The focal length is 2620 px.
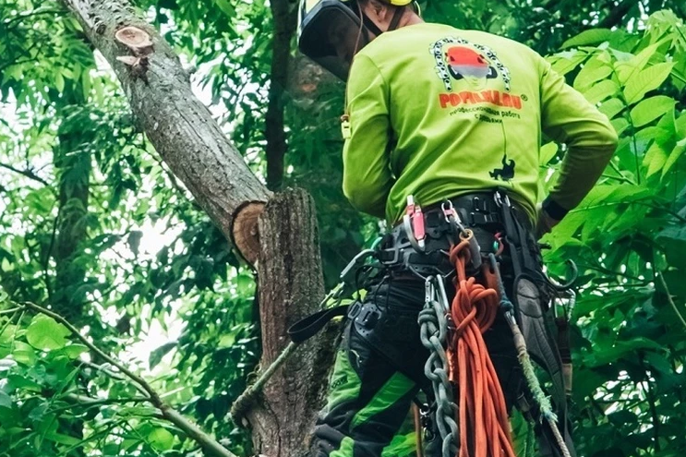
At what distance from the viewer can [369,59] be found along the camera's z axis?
7323mm

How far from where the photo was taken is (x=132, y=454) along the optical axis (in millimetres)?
9814

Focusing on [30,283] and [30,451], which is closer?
[30,451]

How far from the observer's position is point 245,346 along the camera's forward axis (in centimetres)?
1586

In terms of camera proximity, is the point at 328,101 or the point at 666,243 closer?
the point at 666,243

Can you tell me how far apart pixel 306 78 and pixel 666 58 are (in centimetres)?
799

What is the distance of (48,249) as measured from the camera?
2236 cm

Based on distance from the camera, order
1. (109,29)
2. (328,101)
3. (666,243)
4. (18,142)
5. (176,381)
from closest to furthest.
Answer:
(666,243), (109,29), (328,101), (176,381), (18,142)

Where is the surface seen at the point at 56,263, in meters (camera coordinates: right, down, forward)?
(-2.41, 0.29, 21.99)

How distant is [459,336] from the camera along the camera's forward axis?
21.1 ft

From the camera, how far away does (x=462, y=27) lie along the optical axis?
16.4 metres

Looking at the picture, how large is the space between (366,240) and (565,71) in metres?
7.56

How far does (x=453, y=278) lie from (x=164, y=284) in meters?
10.5

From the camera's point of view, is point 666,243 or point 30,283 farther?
point 30,283

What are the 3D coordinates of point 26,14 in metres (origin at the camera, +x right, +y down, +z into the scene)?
(-2.28, -1.55, 18.88)

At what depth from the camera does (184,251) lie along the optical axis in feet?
55.9

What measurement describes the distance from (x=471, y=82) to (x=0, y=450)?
2.82 m

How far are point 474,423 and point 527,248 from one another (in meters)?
0.95

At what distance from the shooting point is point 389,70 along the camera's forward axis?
724cm

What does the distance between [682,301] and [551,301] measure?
1.64 metres

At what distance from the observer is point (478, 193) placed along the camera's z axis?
279 inches

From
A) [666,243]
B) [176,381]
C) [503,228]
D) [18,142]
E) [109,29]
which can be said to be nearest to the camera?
[503,228]

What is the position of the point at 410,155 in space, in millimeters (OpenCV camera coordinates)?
(186, -202, 7246)
